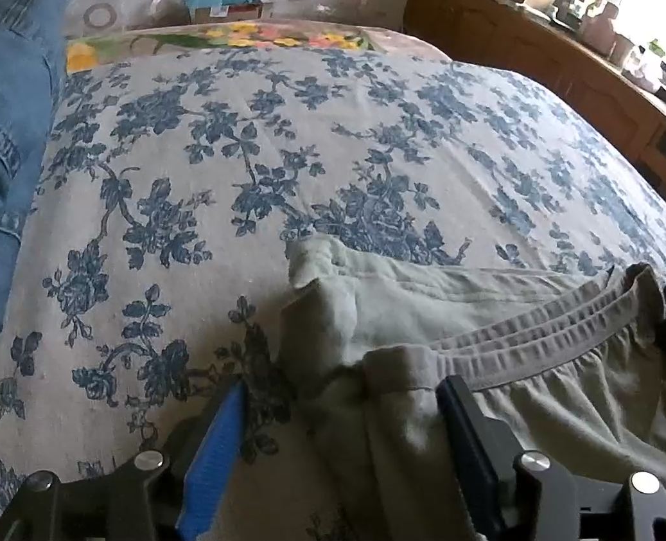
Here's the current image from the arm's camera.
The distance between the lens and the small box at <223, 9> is 51.5 inches.
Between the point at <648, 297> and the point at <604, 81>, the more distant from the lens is the point at <604, 81>.
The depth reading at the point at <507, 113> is 12.3 inches.
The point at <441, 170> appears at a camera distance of 8.9 inches.
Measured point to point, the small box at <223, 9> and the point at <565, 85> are 53.0 inches apart.
